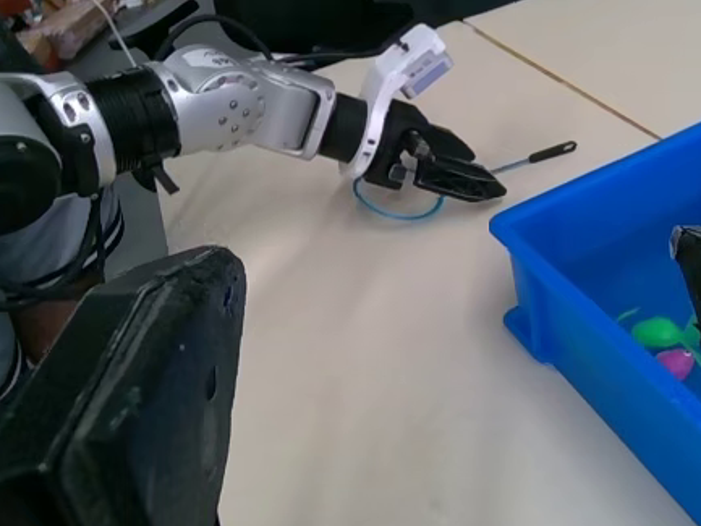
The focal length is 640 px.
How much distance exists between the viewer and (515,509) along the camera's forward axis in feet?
0.988

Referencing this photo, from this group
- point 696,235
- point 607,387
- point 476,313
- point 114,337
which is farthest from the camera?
point 476,313

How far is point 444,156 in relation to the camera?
1.484 ft

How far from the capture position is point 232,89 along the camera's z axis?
395 mm

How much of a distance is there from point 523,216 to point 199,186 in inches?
14.10

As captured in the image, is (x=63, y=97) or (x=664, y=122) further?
(x=664, y=122)

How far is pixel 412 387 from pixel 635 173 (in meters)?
0.175

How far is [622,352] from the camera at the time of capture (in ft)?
0.840

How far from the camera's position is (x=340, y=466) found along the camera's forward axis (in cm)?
34.6

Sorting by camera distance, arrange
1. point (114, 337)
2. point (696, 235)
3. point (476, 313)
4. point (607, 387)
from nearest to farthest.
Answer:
point (114, 337) → point (696, 235) → point (607, 387) → point (476, 313)

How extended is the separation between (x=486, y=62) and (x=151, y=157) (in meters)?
0.407

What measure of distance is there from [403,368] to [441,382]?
0.026 metres

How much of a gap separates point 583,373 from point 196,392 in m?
0.272

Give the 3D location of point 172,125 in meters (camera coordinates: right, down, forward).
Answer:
(-0.106, -0.083, 0.388)

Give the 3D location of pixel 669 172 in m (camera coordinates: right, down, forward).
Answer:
(0.184, -0.052, 0.349)

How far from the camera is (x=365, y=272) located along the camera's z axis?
453mm

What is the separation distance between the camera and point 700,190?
0.365m

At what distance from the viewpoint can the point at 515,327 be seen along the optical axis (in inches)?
14.46

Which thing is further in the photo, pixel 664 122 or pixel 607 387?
pixel 664 122

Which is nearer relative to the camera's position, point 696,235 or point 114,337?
point 114,337

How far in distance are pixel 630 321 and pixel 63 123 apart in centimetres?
33.2

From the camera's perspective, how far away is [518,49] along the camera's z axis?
2.207ft

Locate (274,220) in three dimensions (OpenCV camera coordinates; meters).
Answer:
(-0.061, -0.035, 0.528)
